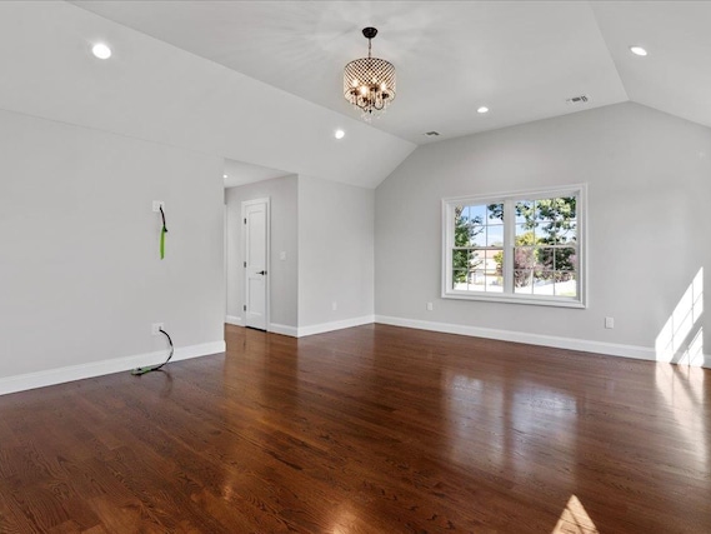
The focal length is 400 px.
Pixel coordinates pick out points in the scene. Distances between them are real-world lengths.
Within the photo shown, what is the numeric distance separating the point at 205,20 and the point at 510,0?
2.26m

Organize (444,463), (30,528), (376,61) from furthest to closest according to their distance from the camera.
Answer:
(376,61), (444,463), (30,528)

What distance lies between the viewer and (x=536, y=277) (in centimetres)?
563

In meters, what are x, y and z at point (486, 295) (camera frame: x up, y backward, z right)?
(-0.43, -6.03, 1.98)

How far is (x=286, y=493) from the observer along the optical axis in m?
2.07

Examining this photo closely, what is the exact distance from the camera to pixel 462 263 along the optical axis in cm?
642

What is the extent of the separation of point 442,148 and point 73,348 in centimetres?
555

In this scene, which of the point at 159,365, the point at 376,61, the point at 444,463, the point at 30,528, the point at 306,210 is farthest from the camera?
the point at 306,210

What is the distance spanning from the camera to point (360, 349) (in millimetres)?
5324

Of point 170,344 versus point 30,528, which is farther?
point 170,344

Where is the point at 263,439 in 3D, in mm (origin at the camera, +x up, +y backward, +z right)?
(-1141, -2687, -609)

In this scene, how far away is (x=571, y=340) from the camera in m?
5.21

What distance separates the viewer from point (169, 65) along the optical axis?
371 cm

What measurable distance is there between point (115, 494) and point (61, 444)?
0.90m

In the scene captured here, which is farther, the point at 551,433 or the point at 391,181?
the point at 391,181

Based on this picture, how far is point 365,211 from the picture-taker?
7.32 metres

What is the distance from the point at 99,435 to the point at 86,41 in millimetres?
3013

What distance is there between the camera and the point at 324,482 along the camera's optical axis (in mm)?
2172

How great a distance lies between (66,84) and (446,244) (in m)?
5.08

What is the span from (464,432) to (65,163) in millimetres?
4307

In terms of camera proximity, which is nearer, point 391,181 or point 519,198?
point 519,198

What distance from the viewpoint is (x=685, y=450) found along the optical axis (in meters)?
2.46

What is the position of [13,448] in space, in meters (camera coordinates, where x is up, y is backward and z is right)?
(-1.16, -2.63, -2.18)
